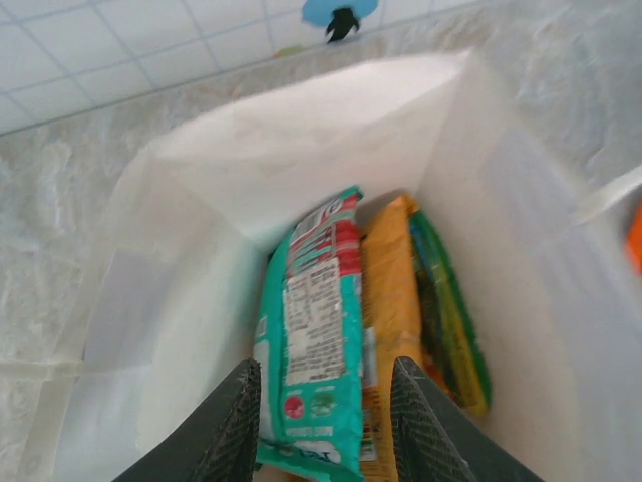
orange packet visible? yes
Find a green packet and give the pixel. (451, 321)
